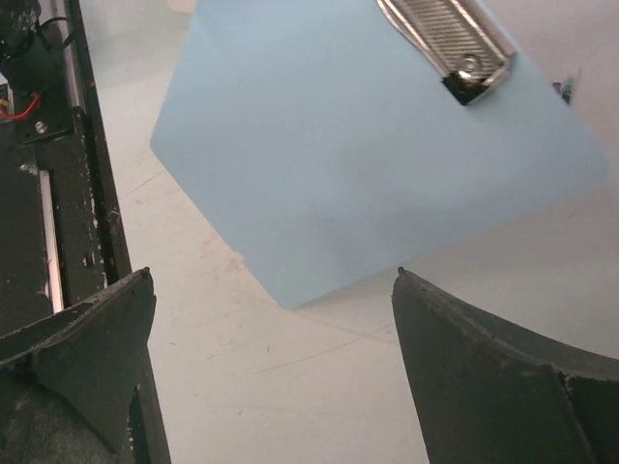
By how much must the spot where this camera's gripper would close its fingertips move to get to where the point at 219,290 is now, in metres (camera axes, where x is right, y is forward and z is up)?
(-0.081, 0.278, -0.044)

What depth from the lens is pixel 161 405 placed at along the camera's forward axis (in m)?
0.383

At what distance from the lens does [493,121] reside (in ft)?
0.625

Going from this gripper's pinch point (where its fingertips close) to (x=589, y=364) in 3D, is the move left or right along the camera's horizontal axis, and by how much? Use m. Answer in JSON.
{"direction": "right", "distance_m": 0.060}

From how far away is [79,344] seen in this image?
0.283 feet

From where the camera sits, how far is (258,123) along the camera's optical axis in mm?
279

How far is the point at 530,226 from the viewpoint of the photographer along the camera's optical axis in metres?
0.459

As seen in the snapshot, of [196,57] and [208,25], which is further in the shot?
[196,57]

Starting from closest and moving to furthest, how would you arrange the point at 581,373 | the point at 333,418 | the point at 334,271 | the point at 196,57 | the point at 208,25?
the point at 581,373, the point at 208,25, the point at 196,57, the point at 334,271, the point at 333,418

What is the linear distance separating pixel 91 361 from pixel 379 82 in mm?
180

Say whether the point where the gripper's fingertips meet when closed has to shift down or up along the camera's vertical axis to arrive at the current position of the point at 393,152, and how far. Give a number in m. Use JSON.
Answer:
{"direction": "up", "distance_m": 0.060}

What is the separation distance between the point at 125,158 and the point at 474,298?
1.381 feet

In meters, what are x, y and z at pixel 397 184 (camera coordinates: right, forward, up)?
(0.049, 0.242, 0.027)

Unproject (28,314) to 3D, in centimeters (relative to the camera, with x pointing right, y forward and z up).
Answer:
(-29.0, 40.7, -8.6)

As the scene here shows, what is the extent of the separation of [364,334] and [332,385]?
0.057 m

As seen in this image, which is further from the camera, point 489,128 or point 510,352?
point 489,128

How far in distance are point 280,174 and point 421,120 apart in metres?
0.115

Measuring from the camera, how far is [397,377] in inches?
15.64

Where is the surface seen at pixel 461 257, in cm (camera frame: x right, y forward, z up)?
(15.6, 44.4, -2.6)

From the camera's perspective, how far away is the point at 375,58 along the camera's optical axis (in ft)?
0.671

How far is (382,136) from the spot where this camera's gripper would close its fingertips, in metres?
0.117

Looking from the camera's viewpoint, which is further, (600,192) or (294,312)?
(600,192)

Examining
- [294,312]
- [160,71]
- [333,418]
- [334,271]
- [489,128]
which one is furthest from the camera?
[160,71]

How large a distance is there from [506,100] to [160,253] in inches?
14.40

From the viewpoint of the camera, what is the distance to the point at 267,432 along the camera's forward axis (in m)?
0.376

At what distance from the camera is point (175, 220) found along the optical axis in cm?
45.7

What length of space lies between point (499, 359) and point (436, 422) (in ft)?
0.132
